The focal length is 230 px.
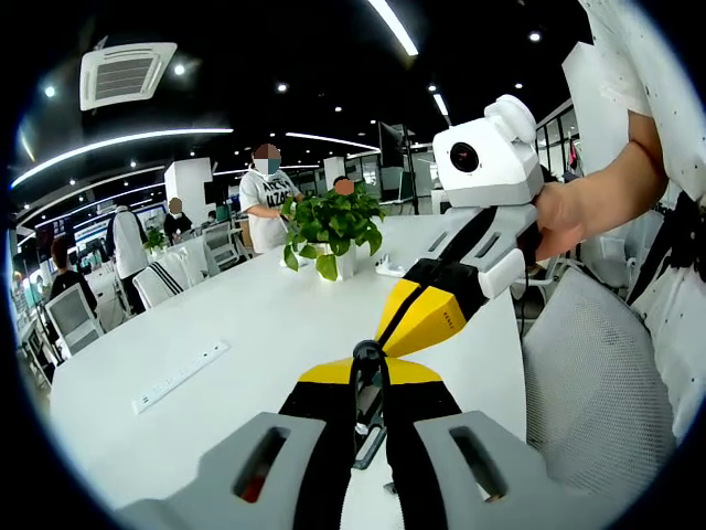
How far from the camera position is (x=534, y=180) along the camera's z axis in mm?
124

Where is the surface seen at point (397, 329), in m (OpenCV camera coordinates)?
(0.018, 0.038, 0.121)

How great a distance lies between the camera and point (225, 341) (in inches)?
17.95

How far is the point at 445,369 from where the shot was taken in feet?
1.083

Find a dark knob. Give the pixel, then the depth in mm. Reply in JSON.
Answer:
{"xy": [365, 351], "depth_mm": 118}

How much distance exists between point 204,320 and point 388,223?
1.231 m

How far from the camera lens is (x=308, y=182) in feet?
18.782

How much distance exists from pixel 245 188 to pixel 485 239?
1638 mm

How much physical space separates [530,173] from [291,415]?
0.592 ft

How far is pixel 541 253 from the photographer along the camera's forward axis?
16.8 centimetres

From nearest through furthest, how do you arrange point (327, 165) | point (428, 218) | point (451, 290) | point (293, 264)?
point (451, 290), point (293, 264), point (428, 218), point (327, 165)

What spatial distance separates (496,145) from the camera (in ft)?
0.393

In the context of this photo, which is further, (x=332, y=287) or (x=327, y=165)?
(x=327, y=165)

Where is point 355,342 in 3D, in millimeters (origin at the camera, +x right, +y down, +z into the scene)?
(-18, 163, 433)

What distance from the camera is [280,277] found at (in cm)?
84.6

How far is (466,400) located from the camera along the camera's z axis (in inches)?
10.28

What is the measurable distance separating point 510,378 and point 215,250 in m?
3.175

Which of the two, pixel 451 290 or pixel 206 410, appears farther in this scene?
pixel 206 410
